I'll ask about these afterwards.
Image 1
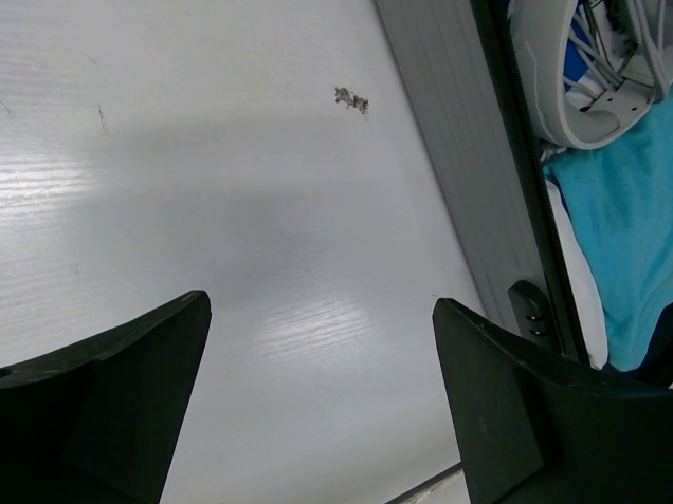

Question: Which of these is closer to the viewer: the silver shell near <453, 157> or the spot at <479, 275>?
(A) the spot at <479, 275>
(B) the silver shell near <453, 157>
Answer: B

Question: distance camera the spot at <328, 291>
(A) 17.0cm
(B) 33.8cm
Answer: B

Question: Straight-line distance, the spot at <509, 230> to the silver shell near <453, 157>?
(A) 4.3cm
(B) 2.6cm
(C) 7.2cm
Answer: C

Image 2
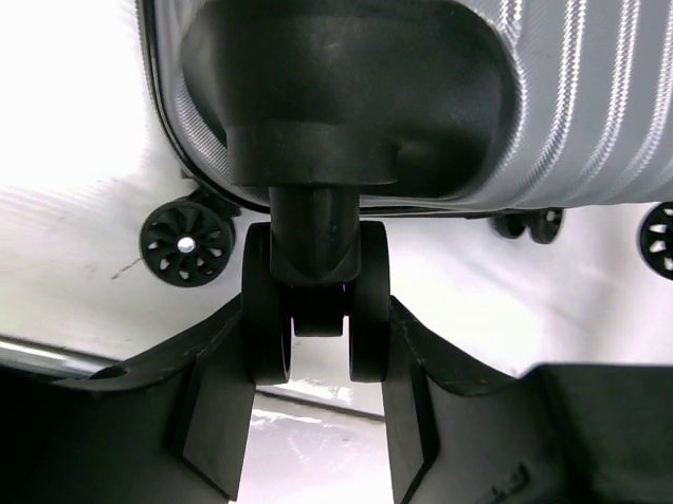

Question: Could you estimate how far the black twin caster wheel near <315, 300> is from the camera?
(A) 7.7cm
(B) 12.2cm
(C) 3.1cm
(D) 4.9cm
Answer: B

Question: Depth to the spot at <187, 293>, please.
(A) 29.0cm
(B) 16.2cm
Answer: A

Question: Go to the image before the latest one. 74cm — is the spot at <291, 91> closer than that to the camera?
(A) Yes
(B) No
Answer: A

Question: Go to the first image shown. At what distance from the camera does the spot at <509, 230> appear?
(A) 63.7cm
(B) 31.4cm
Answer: B

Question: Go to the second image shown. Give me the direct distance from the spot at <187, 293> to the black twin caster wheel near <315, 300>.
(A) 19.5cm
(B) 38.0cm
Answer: A

